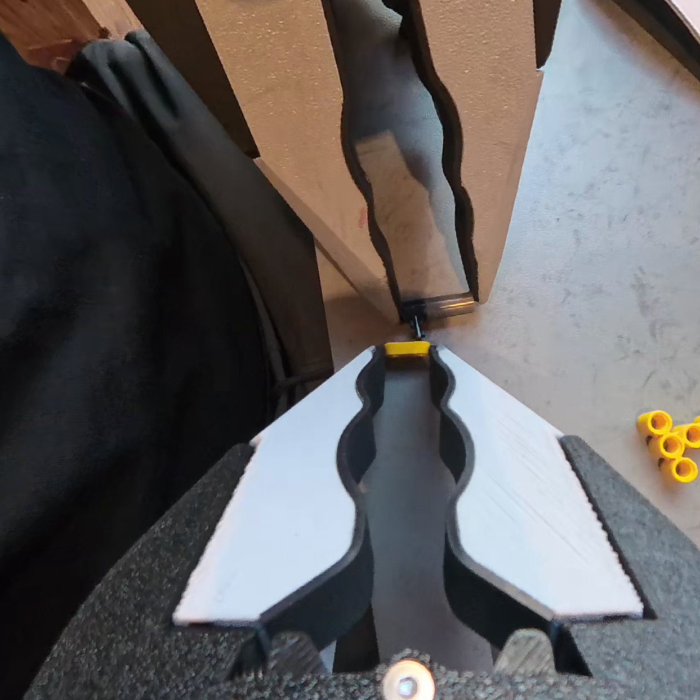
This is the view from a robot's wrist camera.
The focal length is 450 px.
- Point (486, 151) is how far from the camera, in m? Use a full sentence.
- The camera sees point (486, 151) at a depth of 0.117 m.
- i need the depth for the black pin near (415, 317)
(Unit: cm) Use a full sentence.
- From the viewpoint of this photo, the black pin near (415, 317) is 15.5 cm away.
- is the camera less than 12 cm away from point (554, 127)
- no
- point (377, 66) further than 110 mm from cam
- yes
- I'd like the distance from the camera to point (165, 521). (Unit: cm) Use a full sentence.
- Point (165, 521) lies at roughly 7.9 cm from the camera.
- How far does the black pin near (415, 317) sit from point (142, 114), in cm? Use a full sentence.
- The distance separating point (142, 114) and the black pin near (415, 317) is roughly 22.9 cm.
